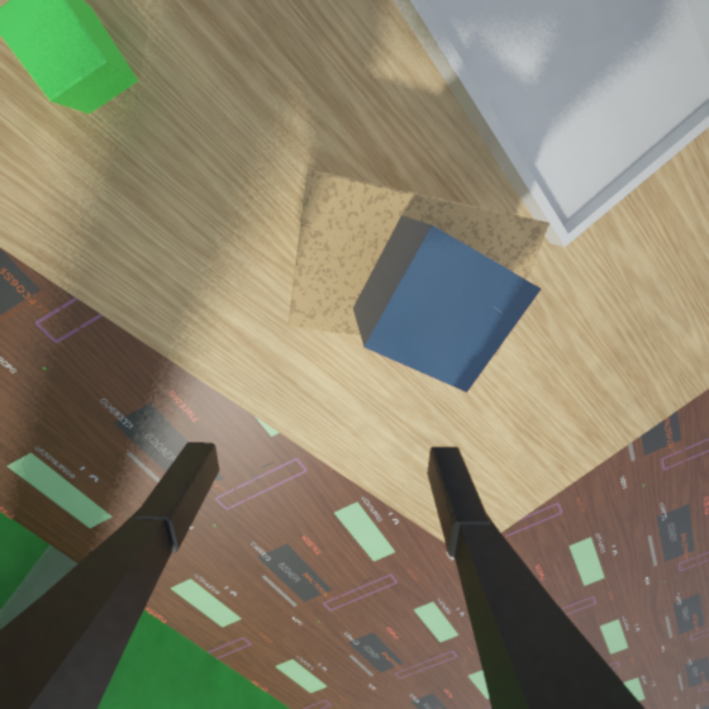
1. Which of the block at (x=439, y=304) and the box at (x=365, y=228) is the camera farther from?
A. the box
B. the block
A.
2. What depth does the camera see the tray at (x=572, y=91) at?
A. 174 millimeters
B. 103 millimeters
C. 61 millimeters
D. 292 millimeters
A.
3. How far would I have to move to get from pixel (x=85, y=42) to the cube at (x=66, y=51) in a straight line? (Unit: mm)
8 millimeters
